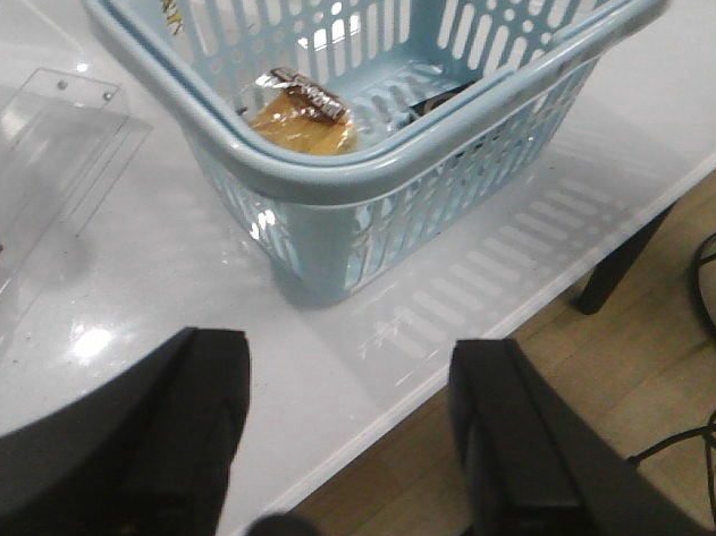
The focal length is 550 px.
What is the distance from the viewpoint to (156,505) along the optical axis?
0.077 metres

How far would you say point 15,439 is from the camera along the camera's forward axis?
7.5cm

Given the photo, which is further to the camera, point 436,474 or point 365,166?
point 436,474

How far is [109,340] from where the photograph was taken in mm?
387

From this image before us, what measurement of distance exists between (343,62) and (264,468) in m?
0.334

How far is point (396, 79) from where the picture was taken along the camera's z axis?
0.521m

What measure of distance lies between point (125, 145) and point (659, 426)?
1.203 metres

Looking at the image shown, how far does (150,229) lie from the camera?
17.09 inches

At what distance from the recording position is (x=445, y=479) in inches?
43.99

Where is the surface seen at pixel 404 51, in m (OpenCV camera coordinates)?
(0.044, -0.206, 0.522)

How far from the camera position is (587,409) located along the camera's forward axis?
48.34 inches

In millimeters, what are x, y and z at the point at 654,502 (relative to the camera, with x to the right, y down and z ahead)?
(37, 29, 72)

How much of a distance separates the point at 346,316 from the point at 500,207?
0.525 ft

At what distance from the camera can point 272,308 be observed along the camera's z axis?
0.403 metres

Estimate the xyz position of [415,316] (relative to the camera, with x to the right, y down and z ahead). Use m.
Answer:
(0.042, 0.035, 0.403)

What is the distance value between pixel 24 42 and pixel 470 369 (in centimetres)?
61.0

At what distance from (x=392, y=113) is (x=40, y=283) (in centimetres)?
31.4

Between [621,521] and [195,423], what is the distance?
0.200 ft

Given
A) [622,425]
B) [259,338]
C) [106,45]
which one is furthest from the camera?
[622,425]

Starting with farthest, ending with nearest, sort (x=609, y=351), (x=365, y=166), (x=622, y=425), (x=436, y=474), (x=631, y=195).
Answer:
(x=609, y=351) → (x=622, y=425) → (x=436, y=474) → (x=631, y=195) → (x=365, y=166)

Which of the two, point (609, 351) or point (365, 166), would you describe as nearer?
point (365, 166)

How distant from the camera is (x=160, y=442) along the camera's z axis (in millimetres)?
85

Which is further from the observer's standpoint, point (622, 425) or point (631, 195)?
point (622, 425)
